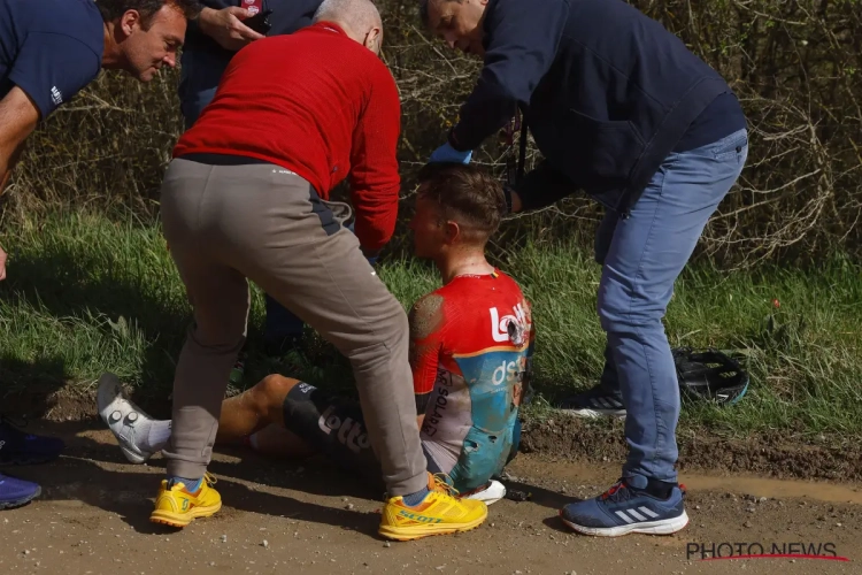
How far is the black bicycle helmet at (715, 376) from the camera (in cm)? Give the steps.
Edge pixels: (677, 376), (749, 376)
True span across the line of sight ≈ 30.2 cm
Span in pixels = 749 - 677 = 72 px
Focal length ≈ 2250 px
Distance = focal length · true span / span in pixels = 2250 · 30.2 / 72 = 943.8 cm
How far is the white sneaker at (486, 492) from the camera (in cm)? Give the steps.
Edge pixels: (469, 499), (499, 481)
True span across the line of sight ≈ 12.6 cm
Span in pixels = √((499 - 469)² + (499 - 481)²) = 35 px
Distance = focal length · true span / span in pixels = 2250 · 12.6 / 35 = 810.0 cm
